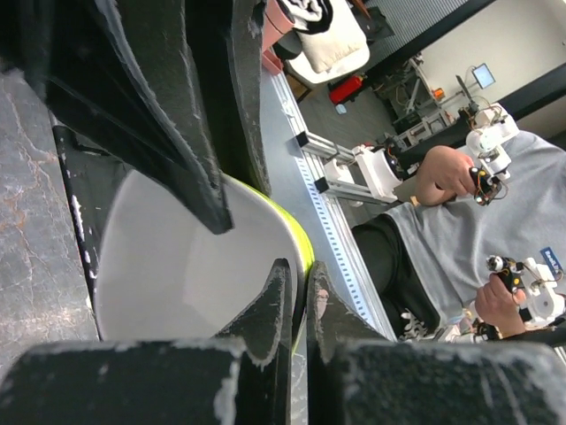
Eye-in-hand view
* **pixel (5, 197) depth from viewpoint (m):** 0.32
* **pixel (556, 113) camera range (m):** 3.26
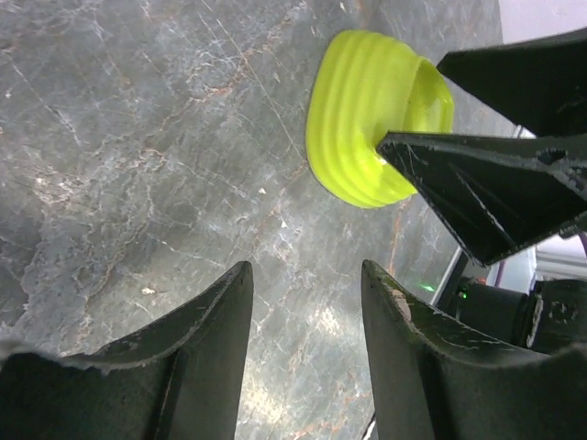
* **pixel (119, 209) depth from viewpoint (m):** 0.15
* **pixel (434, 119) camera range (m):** 0.23
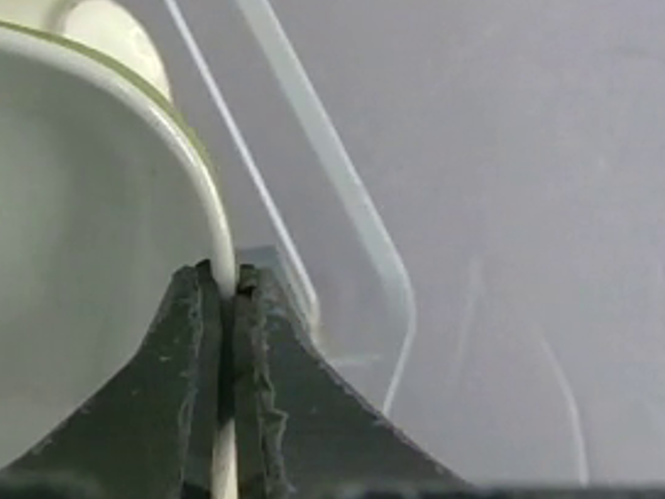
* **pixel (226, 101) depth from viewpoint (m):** 0.48
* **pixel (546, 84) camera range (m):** 0.41
